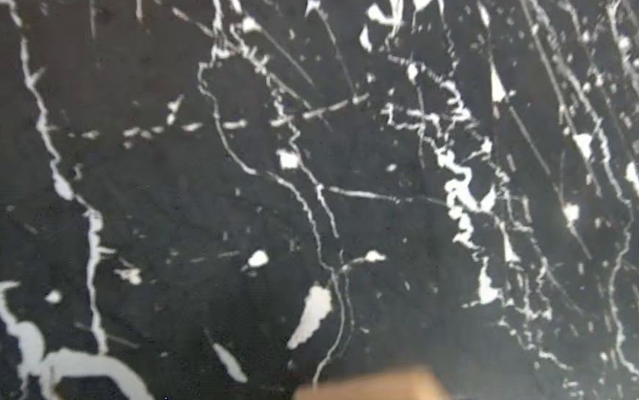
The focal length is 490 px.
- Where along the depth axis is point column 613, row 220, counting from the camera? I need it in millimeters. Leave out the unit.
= 136
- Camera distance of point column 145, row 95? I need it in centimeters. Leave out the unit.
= 12
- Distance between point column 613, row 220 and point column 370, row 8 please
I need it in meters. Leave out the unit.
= 0.09
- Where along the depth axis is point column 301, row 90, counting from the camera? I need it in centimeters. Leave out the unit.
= 13
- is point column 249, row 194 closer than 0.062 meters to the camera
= no
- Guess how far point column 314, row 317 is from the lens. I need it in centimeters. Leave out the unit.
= 12
